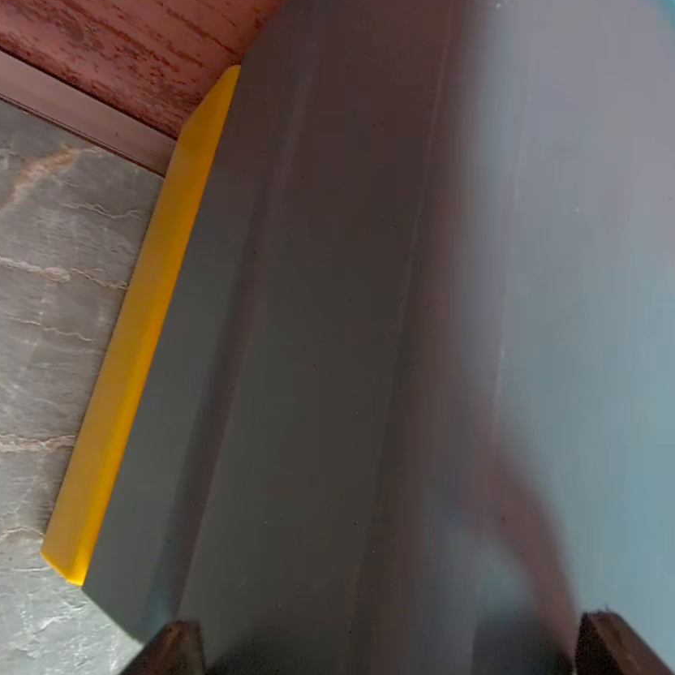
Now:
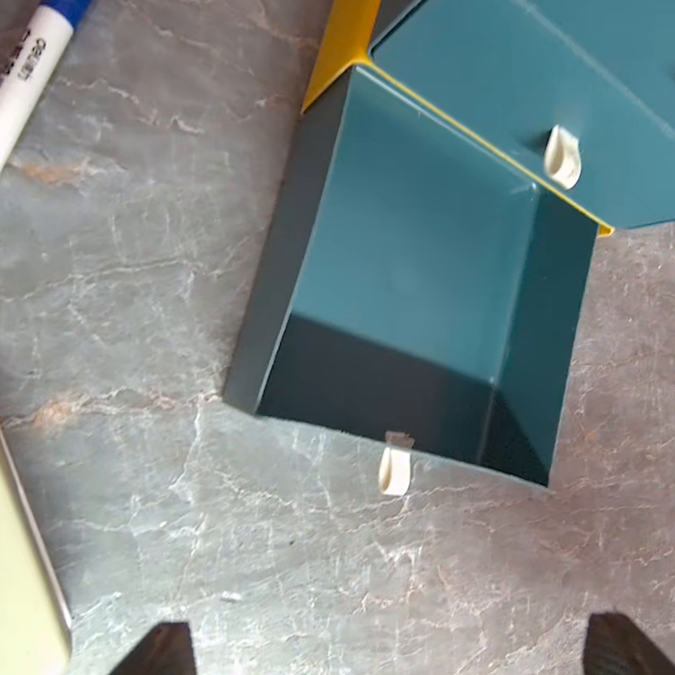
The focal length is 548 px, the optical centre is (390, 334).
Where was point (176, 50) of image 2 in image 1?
out of view
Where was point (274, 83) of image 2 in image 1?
[7, 516]
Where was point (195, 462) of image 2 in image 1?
out of view
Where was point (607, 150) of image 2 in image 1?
hidden
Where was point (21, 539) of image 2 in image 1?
out of view
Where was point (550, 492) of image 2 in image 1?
out of view
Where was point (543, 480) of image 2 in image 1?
out of view
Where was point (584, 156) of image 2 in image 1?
hidden
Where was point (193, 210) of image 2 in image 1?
out of view
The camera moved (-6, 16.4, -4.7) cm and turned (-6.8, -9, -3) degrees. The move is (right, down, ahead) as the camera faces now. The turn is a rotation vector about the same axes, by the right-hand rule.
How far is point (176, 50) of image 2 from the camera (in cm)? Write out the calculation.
Match in image 1: out of view, so can't triangulate
Depth: about 27.4 cm
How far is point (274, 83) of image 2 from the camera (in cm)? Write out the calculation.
Match in image 1: (7, 516)
Lens distortion: small, but non-square pixels can throw off triangulation
Depth: about 30.2 cm
